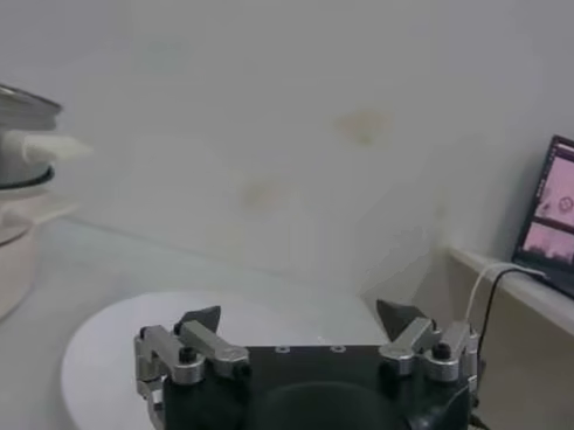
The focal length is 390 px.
Question: Estimate the real-world distance between the spot at pixel [492, 198] and the spot at pixel [292, 284]. A rough figure will do.
Answer: 44 cm

Question: Say whether the spot at pixel [292, 284] is located less than 40 cm from the camera that shot this.
Answer: no

Question: How far is the spot at pixel [159, 256] from me, looking through this camera? A rough figure will do.
Answer: 68 cm

Question: Roughly how far is the spot at pixel [505, 89] from the spot at pixel [43, 275] in the actual scene? A rough figure will do.
Answer: 83 cm

Question: How much deeper does the spot at pixel [325, 103] sit in the image than the spot at pixel [43, 275]? A rough figure will do.
Answer: 20 cm

Question: Which one is more distant from the lens: the spot at pixel [492, 198] or the spot at pixel [180, 304]?
Answer: the spot at pixel [492, 198]

